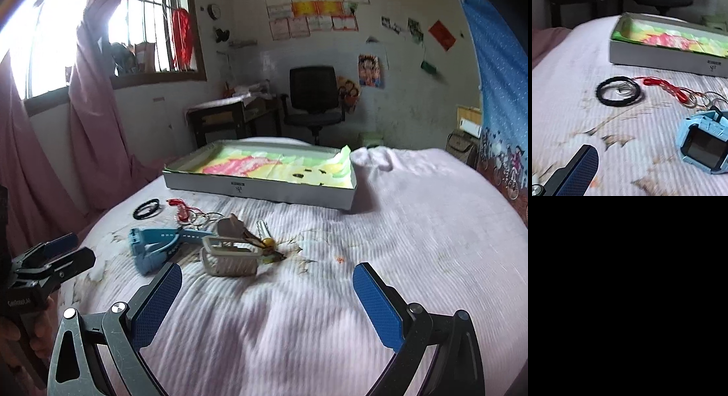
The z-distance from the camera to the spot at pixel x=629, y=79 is 0.258m.
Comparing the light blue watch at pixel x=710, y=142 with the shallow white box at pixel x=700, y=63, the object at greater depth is the shallow white box.
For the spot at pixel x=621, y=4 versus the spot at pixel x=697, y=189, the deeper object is the spot at pixel x=621, y=4.
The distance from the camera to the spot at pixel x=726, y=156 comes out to 0.143m.
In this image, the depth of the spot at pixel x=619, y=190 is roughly 0.144m.
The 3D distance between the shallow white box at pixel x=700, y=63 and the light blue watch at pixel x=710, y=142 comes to 0.182m.
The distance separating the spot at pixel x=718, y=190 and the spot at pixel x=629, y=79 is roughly 0.169m.
